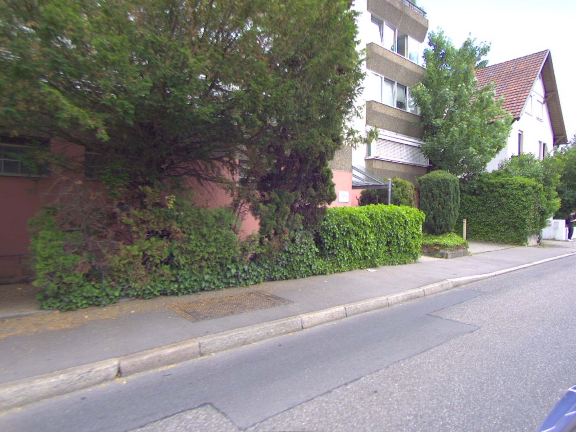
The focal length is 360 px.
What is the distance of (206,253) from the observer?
591 cm

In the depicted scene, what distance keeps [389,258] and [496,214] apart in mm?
10977

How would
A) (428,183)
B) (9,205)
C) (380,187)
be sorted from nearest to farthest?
(9,205) → (428,183) → (380,187)

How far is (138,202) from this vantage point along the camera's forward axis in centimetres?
536

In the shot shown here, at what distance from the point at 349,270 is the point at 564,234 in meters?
19.0

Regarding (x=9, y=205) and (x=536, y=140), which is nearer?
(x=9, y=205)

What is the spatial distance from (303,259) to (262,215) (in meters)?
1.35

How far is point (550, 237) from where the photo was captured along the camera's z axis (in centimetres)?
2092

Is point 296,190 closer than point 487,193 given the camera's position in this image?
Yes

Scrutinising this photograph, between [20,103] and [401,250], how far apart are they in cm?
881

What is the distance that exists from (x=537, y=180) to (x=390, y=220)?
1148 centimetres

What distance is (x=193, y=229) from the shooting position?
578cm

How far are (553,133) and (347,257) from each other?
1143 inches

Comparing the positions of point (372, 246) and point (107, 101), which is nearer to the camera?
point (107, 101)

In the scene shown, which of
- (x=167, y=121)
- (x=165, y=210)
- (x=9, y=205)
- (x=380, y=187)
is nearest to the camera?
(x=167, y=121)

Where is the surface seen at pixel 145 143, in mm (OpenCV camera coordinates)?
(-2382, -1172, 6019)

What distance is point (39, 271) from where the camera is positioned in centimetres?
453

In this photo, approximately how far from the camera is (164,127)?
4435mm

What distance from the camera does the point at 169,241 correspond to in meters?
5.58

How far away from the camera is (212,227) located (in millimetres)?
5931

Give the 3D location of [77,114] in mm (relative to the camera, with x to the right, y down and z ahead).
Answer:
(-2299, -1070, 3926)

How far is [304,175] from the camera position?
7610 mm

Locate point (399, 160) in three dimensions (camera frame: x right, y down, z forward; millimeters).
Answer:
(5731, -2769, 18237)
